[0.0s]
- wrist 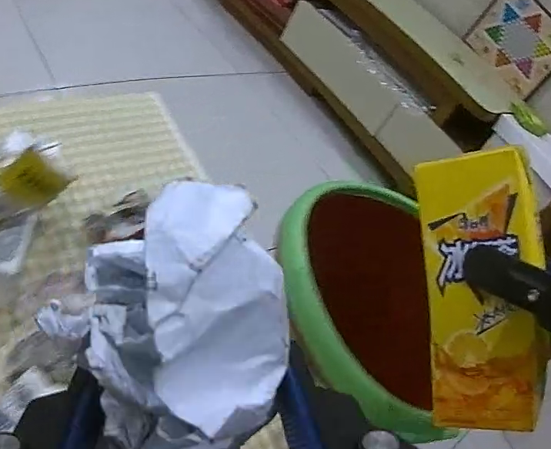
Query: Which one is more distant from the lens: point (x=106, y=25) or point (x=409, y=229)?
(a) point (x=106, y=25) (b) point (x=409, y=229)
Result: a
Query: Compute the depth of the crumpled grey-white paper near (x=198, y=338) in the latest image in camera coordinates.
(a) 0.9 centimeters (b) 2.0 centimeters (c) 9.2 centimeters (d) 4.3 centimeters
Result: c
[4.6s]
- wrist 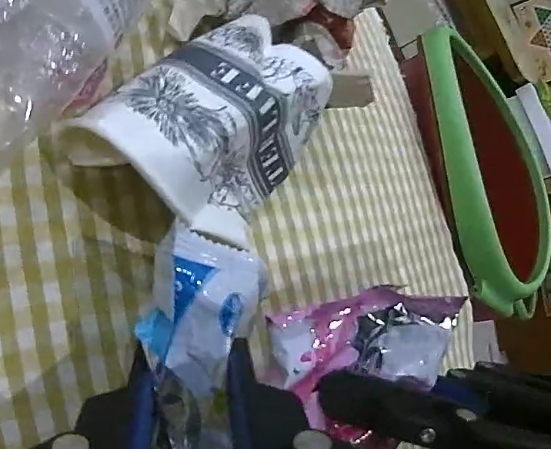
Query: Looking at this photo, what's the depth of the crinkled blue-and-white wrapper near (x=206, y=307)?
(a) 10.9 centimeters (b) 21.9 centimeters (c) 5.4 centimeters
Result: a
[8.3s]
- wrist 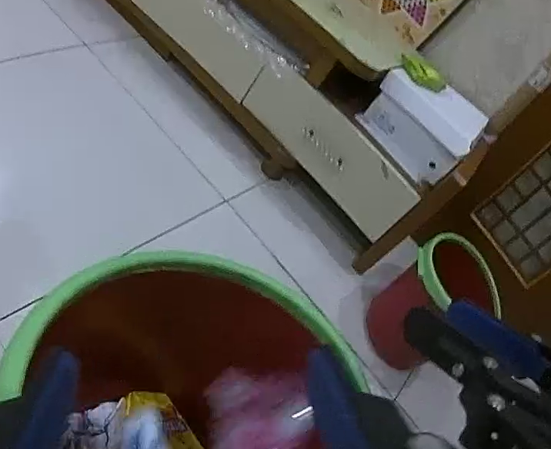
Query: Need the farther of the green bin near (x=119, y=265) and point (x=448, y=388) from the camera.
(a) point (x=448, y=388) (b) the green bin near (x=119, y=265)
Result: a
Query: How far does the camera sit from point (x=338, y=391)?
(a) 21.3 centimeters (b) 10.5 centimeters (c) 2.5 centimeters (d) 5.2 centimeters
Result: b
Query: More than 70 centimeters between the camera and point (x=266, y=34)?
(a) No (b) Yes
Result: b
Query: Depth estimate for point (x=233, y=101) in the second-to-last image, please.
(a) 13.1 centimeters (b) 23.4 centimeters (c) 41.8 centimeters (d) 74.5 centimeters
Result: a
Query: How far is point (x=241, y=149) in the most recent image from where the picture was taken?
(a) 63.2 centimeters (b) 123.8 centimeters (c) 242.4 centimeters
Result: b
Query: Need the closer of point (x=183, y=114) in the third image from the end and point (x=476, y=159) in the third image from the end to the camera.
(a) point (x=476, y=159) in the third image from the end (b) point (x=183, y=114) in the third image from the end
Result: a
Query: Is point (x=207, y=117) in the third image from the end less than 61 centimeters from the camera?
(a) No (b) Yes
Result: a
